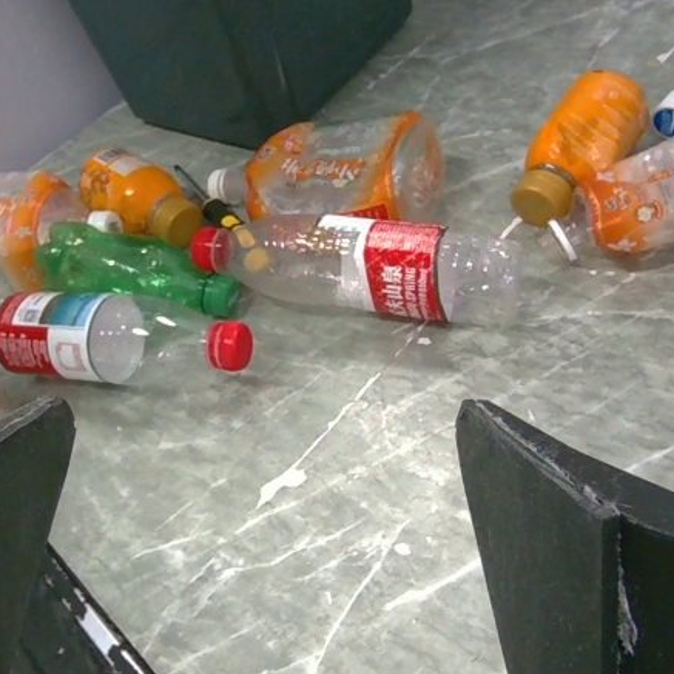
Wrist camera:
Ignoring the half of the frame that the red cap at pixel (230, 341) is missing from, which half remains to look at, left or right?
Left.
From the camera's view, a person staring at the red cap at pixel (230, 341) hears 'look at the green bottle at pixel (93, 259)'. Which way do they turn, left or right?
Left.
